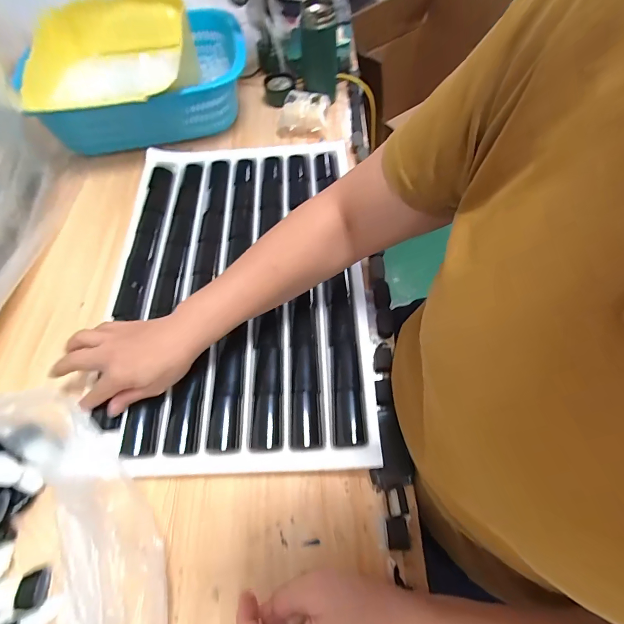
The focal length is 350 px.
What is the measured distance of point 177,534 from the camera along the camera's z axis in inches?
13.68

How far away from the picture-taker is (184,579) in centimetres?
33.2

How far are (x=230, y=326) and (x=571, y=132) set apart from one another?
30.7 cm

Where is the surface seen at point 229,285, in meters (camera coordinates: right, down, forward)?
(-0.084, -0.027, 0.359)

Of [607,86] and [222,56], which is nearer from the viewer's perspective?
[607,86]

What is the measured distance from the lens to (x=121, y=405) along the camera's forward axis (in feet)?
1.247

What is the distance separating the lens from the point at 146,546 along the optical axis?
323 millimetres

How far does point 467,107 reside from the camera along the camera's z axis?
226 millimetres

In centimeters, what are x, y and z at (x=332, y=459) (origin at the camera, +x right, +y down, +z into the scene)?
(2.1, 15.1, 36.0)

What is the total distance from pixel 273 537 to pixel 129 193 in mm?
606

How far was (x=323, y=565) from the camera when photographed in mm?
334

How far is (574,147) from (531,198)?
2.8cm

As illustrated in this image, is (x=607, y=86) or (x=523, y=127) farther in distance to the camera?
(x=523, y=127)

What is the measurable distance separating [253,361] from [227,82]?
460 mm

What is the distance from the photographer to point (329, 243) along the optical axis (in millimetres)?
345

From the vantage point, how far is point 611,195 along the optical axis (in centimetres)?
16.2

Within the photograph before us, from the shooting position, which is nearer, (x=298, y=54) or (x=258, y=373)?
(x=258, y=373)

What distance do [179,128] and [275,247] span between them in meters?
0.424

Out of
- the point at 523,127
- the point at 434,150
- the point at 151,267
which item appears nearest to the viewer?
the point at 523,127

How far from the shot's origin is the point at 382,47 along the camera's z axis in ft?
4.319

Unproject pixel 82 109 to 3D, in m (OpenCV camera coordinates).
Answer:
(-0.352, -0.310, 0.540)

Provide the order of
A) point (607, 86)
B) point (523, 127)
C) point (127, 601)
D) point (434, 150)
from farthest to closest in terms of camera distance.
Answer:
1. point (127, 601)
2. point (434, 150)
3. point (523, 127)
4. point (607, 86)

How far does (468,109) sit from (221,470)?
37.5 cm
